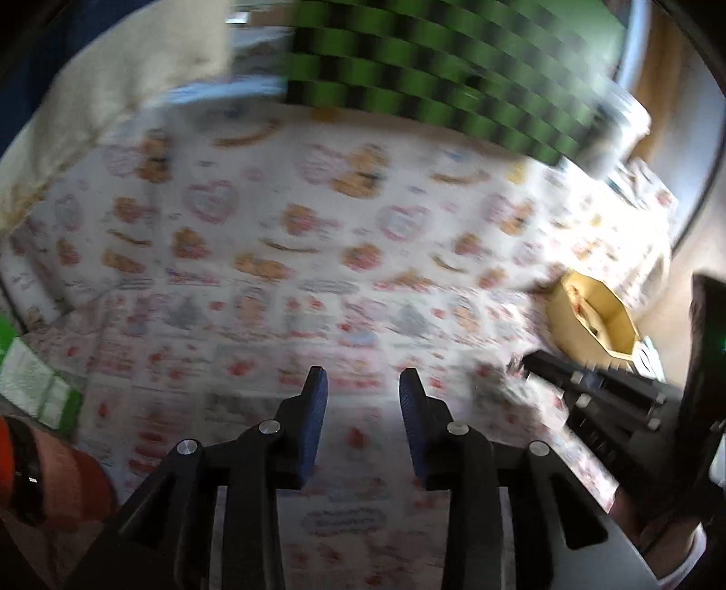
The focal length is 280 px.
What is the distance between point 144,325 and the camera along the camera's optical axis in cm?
16.5

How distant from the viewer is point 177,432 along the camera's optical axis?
125 millimetres

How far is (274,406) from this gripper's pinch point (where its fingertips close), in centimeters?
5.8

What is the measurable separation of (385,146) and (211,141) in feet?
0.326

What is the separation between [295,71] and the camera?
0.085m

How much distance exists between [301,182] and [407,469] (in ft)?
0.592

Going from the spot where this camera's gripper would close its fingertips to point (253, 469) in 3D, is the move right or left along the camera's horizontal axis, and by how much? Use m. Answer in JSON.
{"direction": "left", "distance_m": 0.027}

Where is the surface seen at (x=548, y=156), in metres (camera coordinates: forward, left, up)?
(0.126, -0.116, 0.091)

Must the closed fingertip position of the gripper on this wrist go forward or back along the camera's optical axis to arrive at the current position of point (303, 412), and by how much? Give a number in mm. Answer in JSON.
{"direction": "back", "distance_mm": 46}

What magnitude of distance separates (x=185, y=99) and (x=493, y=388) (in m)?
0.280

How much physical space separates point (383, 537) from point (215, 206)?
0.220 metres

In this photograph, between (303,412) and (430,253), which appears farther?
(430,253)

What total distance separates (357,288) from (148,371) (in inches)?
6.75

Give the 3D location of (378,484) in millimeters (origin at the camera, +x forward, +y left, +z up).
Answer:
(132, -10, -101)

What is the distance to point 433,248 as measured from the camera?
0.213 meters

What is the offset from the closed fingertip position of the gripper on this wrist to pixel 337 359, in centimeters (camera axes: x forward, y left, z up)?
(4.8, 1.5, -0.2)

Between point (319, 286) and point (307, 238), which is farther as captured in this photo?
point (319, 286)

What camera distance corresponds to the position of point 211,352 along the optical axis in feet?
0.536

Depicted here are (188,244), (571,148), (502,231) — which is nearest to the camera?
(571,148)

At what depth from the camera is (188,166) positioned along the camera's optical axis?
0.420 ft

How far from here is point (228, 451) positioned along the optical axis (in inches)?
2.65

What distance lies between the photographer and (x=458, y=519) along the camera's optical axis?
4.6cm

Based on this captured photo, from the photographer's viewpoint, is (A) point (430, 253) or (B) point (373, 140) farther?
(A) point (430, 253)

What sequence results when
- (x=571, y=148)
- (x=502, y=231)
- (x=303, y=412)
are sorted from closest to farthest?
(x=303, y=412)
(x=571, y=148)
(x=502, y=231)

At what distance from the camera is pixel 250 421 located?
139 millimetres

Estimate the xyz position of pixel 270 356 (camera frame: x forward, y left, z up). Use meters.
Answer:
(0.170, 0.058, -0.034)

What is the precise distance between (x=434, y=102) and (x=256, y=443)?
15.3cm
